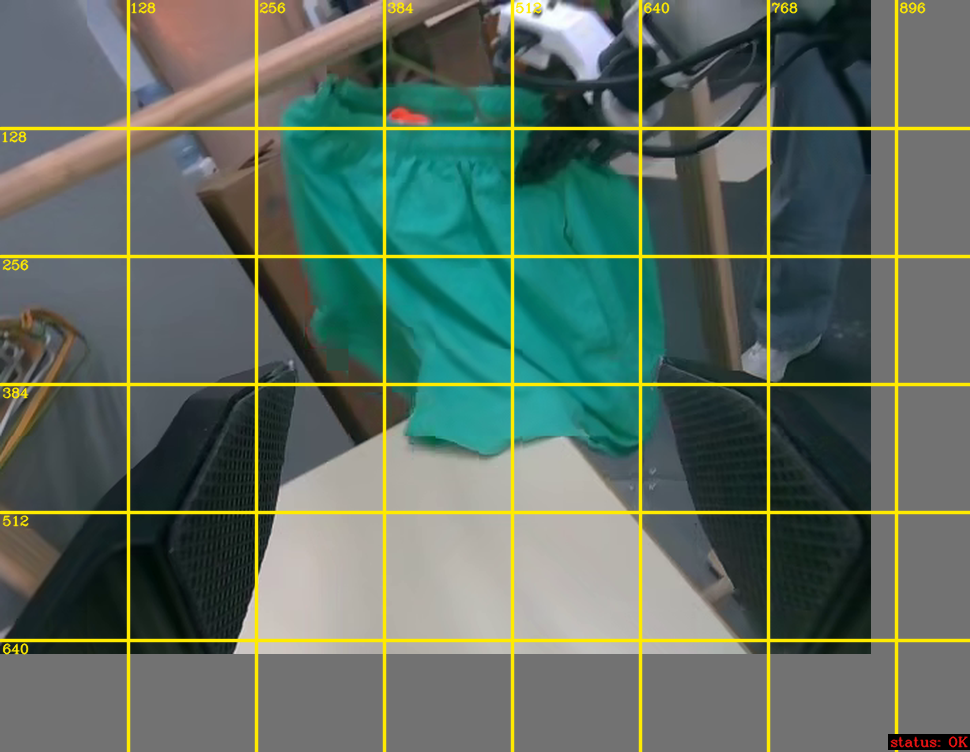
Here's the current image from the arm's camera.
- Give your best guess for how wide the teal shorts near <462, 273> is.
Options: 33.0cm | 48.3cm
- 33.0cm
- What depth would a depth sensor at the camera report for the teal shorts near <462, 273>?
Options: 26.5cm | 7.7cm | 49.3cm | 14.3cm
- 49.3cm
